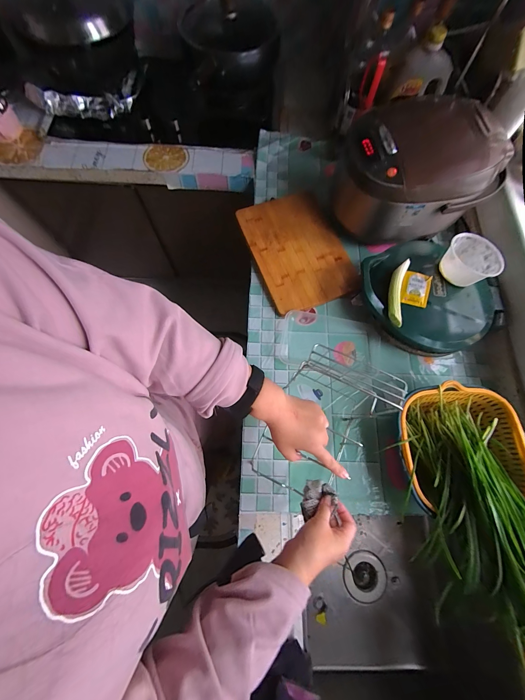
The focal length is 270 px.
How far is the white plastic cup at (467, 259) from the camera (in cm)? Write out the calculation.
Opposite edges: (438, 264), (505, 264)
Real size ~ 14.7 cm
Apparent size = 505 - 438 = 67 px
Depth = focal length * real size / apparent size = 270 * 14.7 / 67 = 59.2 cm
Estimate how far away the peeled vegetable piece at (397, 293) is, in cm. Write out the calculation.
Opposite edges: (408, 258), (398, 327)
Real size ~ 15.2 cm
Apparent size = sqrt((408 - 398)**2 + (327 - 258)**2) = 70 px
Depth = focal length * real size / apparent size = 270 * 15.2 / 70 = 58.6 cm
